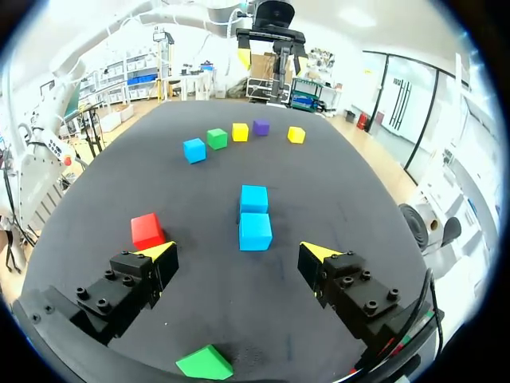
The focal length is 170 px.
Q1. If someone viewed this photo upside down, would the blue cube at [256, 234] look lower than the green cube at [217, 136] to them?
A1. no

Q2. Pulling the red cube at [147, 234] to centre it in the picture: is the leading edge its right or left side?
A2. right

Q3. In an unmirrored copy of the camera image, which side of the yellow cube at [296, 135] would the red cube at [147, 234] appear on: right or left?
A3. left

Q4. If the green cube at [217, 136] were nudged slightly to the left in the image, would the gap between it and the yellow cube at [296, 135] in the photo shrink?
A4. no

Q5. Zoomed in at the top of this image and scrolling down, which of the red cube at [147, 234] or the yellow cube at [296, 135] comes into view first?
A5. the yellow cube

